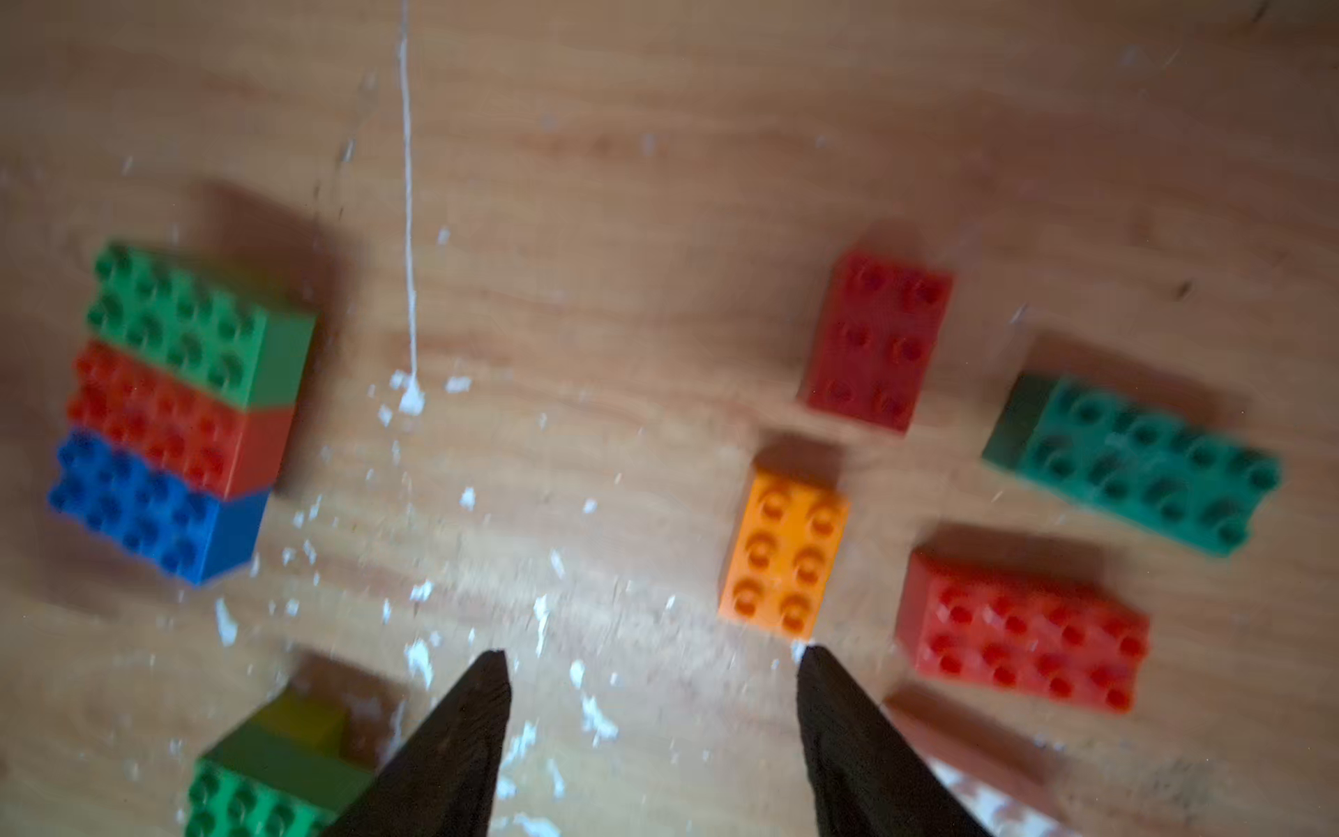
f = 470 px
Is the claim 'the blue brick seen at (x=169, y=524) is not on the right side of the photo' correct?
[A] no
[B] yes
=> [B]
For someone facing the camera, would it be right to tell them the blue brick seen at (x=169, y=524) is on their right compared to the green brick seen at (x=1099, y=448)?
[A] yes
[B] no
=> [A]
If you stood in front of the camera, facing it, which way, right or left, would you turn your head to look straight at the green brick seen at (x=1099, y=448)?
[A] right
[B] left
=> [B]
